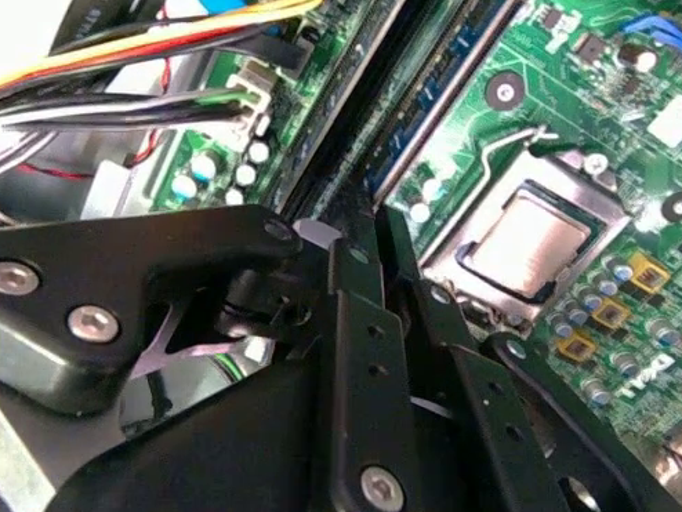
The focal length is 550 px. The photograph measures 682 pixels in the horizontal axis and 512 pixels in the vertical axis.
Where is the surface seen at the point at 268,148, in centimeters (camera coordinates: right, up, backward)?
(-2.2, 3.3, -16.6)

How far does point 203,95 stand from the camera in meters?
0.14

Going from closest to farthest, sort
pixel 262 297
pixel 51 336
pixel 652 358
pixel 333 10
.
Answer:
pixel 51 336 → pixel 262 297 → pixel 333 10 → pixel 652 358

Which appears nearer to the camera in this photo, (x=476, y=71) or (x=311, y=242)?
(x=311, y=242)

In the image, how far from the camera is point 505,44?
162 mm

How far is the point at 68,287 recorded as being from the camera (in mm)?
75

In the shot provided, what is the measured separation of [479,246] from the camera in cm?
18.9

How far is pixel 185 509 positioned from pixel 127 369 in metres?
0.02

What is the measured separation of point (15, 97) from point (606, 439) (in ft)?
0.47

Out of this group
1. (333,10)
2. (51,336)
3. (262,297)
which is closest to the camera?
(51,336)

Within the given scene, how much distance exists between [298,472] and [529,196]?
0.448 ft

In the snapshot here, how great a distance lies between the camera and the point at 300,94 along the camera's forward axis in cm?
16.8

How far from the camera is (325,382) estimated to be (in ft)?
0.27

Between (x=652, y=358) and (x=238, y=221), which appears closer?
(x=238, y=221)

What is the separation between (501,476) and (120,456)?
2.01 inches

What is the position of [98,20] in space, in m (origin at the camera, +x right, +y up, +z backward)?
(-0.050, 0.049, -0.111)

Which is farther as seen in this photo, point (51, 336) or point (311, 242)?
point (311, 242)

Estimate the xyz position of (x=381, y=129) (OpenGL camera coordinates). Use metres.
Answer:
(0.012, 0.039, -0.170)

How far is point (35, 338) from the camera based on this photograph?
0.07 m

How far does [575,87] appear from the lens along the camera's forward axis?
0.17 m

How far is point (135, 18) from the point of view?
0.375 feet

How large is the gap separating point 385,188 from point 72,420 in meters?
0.12

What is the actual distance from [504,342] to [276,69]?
96mm
